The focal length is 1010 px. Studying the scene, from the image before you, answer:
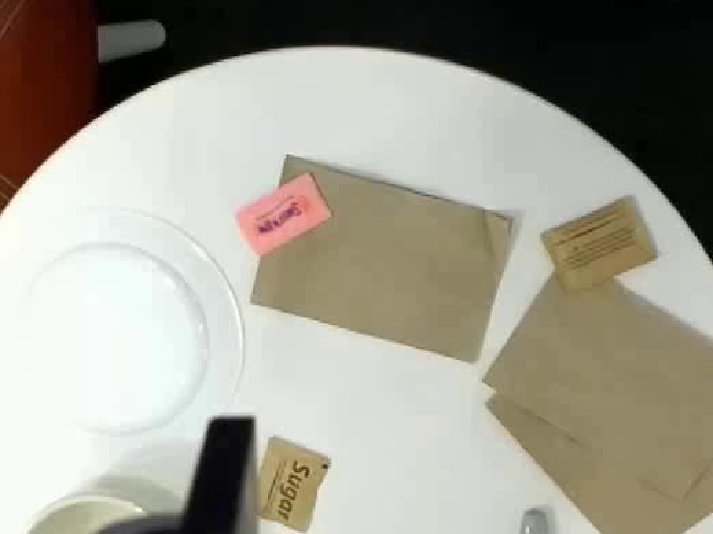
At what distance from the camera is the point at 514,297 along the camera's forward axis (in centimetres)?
70.7

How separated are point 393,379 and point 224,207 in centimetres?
17.0

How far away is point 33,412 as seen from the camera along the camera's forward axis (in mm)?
735

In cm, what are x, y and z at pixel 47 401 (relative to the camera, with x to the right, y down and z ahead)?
(-22.8, 9.9, 73.2)

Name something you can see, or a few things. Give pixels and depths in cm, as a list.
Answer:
- round white table (399,435): 72.4 cm

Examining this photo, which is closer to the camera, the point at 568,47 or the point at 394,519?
the point at 394,519

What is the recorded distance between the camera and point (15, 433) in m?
0.736

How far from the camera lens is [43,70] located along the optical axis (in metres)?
0.989

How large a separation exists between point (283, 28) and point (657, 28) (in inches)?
20.63

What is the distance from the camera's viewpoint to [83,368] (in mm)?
727

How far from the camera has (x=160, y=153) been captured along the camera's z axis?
697 mm

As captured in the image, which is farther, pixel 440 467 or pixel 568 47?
pixel 568 47

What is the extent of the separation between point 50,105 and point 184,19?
0.541 meters

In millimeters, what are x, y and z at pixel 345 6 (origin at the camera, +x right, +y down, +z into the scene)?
(-16, -370, 1468)

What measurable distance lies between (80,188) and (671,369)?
0.431 meters

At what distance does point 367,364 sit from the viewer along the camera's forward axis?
0.718 meters

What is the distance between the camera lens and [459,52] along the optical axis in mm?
1465

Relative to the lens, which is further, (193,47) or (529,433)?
(193,47)
